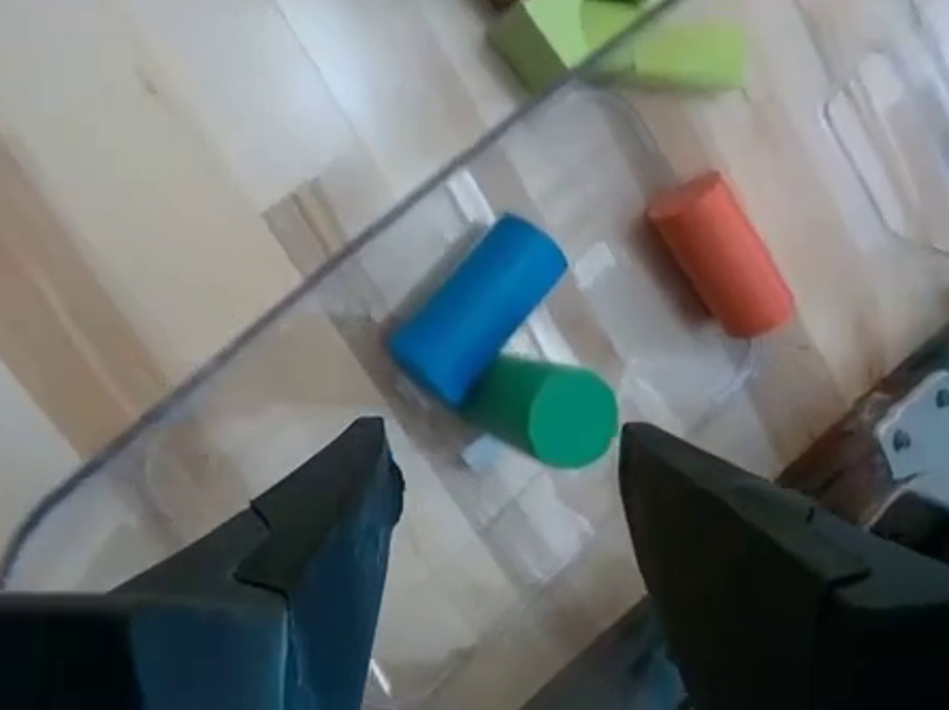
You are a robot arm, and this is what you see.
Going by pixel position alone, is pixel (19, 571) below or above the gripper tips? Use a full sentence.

In the 2D image, pixel (19, 571) is below the gripper tips.

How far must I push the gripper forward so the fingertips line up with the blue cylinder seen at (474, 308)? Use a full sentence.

Along the gripper's pointing direction, the blue cylinder seen at (474, 308) lies ahead of the fingertips by 11.7 cm.

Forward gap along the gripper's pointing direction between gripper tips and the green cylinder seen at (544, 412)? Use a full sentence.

The approach depth from the fingertips to the green cylinder seen at (544, 412) is about 8.0 cm.

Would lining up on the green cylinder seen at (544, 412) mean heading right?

yes

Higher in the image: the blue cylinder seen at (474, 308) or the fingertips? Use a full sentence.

The blue cylinder seen at (474, 308) is higher in the image.

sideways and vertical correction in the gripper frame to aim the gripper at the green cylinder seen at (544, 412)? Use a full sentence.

To center the green cylinder seen at (544, 412) on the tool axis, the gripper moves 1.5 cm right and 3.6 cm down.

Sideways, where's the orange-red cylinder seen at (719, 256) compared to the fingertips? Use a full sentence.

Centering the tool tip on the orange-red cylinder seen at (719, 256) calls for a sideways translation of 8.8 cm right.

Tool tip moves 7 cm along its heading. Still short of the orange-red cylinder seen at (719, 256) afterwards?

yes

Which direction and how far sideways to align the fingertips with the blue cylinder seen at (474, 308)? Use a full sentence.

The left/right displacement of the blue cylinder seen at (474, 308) relative to the tool tip is 0.4 cm left.

